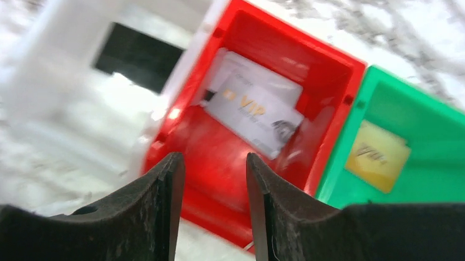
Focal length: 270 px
does the gold card located at (x=379, y=154) fall within 30 cm of gripper tips
[A] Yes [B] No
A

Horizontally speaking, is the grey card located at (x=248, y=109) right of the tool tip?
[A] Yes [B] No
A

How far off is the grey card located at (x=248, y=109) from whoever took this picture?
[A] 27.0 cm [B] 16.5 cm [C] 6.1 cm [D] 10.0 cm
A

